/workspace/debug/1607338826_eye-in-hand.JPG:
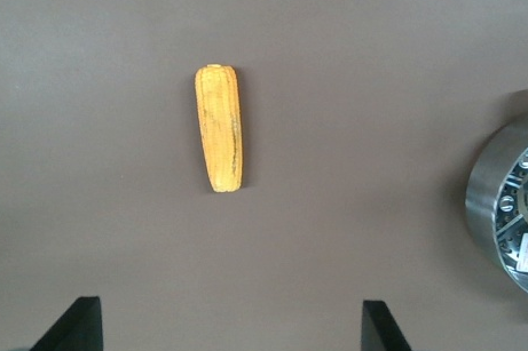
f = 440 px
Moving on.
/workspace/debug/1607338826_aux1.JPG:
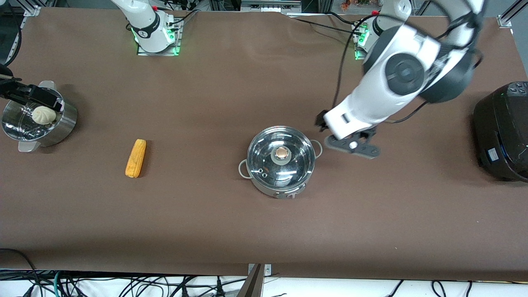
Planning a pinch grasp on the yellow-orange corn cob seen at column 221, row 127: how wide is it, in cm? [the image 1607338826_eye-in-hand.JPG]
around 5.1cm
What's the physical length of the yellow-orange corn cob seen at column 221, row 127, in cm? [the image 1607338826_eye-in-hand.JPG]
around 15.5cm
